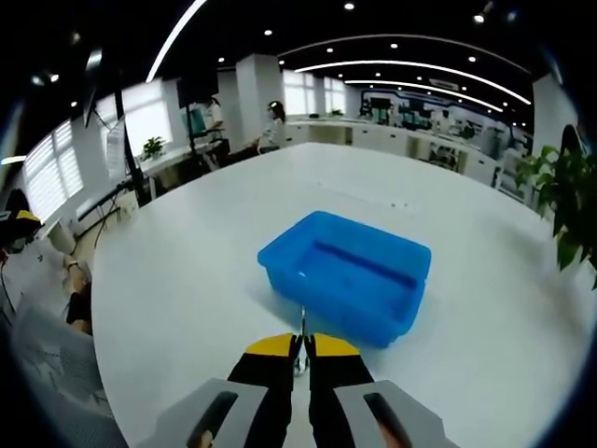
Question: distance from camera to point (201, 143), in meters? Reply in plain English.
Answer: Point (201, 143) appears at a camera distance of 1.963 meters.

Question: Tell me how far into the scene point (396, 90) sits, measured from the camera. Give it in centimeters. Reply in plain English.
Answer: In camera coordinates, point (396, 90) has a depth of 408.6 centimeters.

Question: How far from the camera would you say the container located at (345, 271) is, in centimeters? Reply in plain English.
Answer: From the viewpoint of this photo, the container located at (345, 271) is 24.8 centimeters away.

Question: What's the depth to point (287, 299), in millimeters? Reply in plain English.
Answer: Relative to the camera, point (287, 299) sits at a depth of 222 millimeters.

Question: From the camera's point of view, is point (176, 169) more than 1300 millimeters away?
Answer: yep

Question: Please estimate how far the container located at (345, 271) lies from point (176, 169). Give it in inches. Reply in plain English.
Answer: Measured in 3D, the distance from the container located at (345, 271) to point (176, 169) is 105.7 inches.

